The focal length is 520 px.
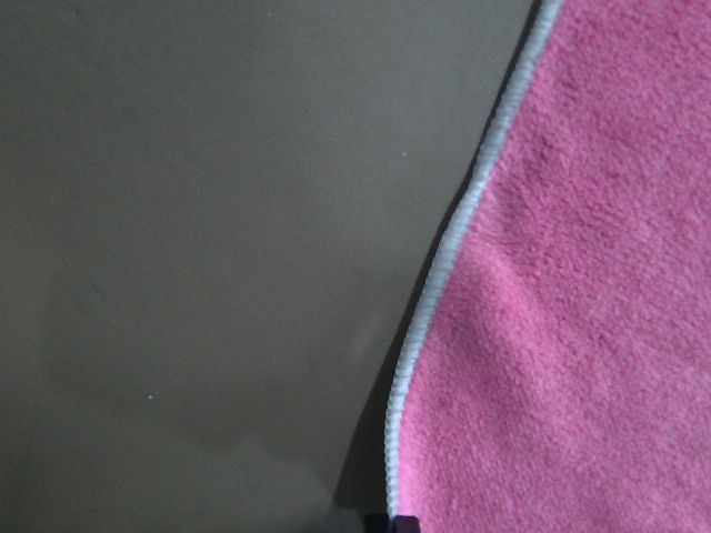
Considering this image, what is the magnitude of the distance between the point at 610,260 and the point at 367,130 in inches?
3.48

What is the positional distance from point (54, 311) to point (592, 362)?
172 millimetres

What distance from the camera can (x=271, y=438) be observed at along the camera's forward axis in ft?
0.553

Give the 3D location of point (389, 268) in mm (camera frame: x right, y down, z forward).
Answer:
(11, 0, 165)

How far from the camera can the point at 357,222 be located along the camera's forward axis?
0.535 ft

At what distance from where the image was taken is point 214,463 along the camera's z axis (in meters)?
0.168

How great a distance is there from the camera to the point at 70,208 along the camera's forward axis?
0.157m

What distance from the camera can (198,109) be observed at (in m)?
0.157

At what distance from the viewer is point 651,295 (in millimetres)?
169

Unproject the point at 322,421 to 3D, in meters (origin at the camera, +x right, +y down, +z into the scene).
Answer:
(-0.011, 0.050, 0.169)

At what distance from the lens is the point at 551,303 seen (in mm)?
167

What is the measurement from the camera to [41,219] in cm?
15.7

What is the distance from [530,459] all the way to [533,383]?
0.026 metres

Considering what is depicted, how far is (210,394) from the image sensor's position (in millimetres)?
166

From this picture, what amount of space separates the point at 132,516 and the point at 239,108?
136mm

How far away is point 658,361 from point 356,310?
10.2 cm

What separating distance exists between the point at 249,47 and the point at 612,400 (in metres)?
0.162

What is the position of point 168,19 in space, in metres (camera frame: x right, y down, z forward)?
(-0.056, -0.074, 0.153)
